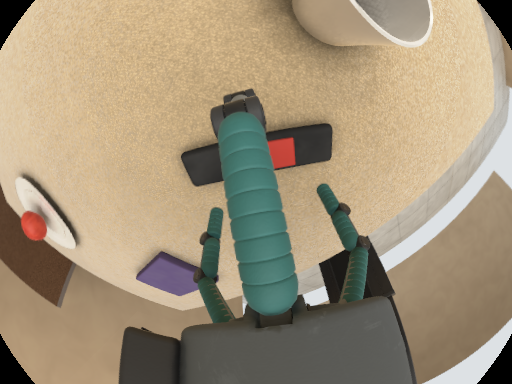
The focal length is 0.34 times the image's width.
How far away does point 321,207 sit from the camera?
0.28m

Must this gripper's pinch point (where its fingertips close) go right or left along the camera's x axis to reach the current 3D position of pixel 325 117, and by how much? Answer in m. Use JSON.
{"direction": "right", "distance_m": 0.074}

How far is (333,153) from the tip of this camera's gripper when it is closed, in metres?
0.11

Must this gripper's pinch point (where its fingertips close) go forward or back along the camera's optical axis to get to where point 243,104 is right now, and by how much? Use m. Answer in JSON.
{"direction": "back", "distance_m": 0.121}

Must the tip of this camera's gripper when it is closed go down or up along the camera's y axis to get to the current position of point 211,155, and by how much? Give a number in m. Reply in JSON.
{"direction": "up", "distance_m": 0.022}

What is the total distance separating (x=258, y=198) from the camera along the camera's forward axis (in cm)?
4.4

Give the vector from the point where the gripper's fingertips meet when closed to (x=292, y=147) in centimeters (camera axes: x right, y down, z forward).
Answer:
(3.3, -3.0, 1.1)

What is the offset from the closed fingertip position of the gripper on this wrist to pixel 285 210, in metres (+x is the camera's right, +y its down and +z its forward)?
(0.039, 0.047, 0.096)

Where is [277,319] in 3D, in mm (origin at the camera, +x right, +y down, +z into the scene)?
(6, 35, 39)

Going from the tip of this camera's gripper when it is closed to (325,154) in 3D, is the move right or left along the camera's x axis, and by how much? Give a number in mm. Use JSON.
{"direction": "right", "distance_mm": 76}

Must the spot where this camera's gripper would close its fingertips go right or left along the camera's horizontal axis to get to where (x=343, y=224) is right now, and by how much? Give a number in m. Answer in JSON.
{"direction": "right", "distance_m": 0.070}

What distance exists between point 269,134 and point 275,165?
0.04m

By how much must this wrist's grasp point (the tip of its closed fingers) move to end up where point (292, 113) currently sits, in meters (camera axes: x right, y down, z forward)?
(0.033, -0.068, 0.002)

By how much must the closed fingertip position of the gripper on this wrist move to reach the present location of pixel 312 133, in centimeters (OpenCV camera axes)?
(5.5, -4.6, 0.4)

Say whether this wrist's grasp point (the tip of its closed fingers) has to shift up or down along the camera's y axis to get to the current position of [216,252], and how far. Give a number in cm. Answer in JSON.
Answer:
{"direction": "down", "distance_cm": 7.4}

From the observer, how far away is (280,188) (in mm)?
243

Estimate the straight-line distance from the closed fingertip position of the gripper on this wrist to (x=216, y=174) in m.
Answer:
0.06

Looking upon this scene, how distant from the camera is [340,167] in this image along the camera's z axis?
22.7cm

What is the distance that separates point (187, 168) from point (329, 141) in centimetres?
16.9
